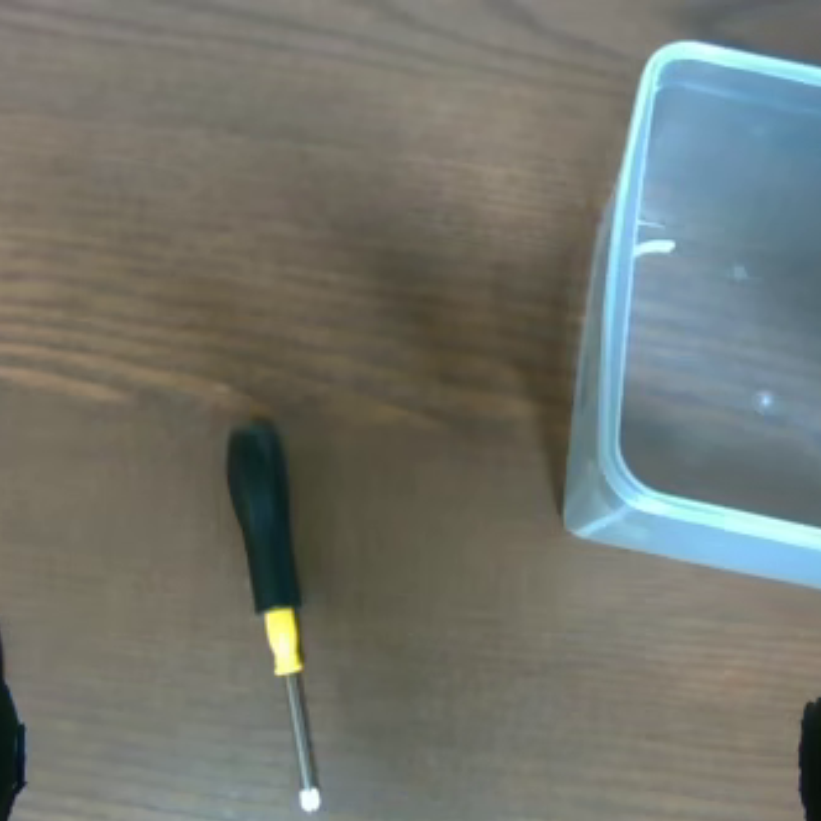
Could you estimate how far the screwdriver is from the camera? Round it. The image puts the screwdriver at a depth of 33 cm.
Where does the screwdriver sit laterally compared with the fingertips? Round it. The left/right gap between the gripper fingers and the screwdriver measures 6 cm left.
